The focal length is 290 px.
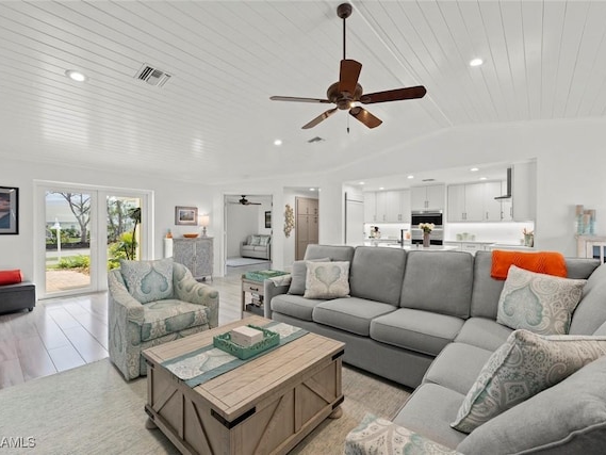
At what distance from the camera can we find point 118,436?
5.89ft

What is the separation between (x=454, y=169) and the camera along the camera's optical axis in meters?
5.00

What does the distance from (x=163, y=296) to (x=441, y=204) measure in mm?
6243

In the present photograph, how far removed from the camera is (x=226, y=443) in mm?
1334

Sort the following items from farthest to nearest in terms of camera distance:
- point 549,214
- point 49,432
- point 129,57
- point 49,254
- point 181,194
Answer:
point 181,194 → point 49,254 → point 549,214 → point 129,57 → point 49,432

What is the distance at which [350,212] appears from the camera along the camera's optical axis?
663 centimetres

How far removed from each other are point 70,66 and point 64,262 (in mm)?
4237

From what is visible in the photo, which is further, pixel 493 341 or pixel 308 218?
pixel 308 218

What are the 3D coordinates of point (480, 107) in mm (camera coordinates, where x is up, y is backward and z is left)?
(1526, -3750, -2256)

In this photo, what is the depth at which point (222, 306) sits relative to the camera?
183 inches

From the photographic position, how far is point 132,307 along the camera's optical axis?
7.82 feet

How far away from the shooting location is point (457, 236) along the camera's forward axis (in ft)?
23.0

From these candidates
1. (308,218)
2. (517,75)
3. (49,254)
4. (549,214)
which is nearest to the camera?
(517,75)

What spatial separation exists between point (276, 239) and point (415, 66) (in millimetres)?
5227

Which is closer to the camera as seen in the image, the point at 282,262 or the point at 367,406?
the point at 367,406

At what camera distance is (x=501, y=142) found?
4.41m

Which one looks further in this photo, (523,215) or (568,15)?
(523,215)

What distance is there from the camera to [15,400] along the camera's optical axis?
213 centimetres

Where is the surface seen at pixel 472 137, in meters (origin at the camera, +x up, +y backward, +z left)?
(1.40, -4.64, -2.66)

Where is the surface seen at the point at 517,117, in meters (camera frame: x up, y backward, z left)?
(1.51, -4.06, -2.94)

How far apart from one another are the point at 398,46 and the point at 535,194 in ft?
10.9

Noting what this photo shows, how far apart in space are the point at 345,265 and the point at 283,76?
1.97 metres

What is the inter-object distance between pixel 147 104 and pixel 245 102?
1.02m
